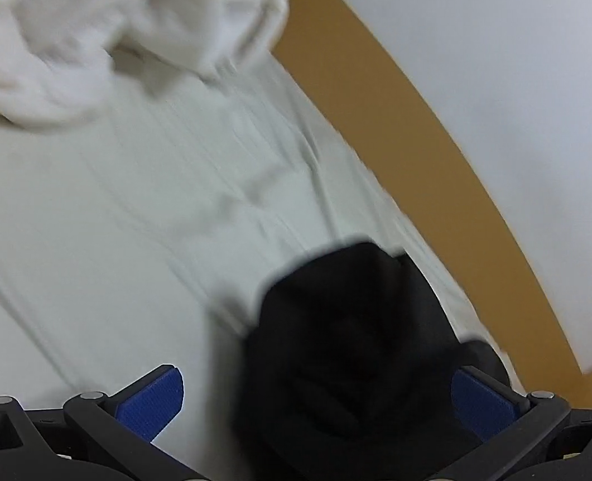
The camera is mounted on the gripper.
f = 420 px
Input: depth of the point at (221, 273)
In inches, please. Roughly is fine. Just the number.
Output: 11
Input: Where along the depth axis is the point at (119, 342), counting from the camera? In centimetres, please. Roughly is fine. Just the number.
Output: 19
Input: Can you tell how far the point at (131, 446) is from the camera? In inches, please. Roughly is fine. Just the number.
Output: 3
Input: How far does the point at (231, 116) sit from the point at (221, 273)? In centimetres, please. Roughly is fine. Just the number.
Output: 27
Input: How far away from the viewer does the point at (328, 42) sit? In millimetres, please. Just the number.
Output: 911
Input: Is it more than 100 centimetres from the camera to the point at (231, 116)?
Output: no
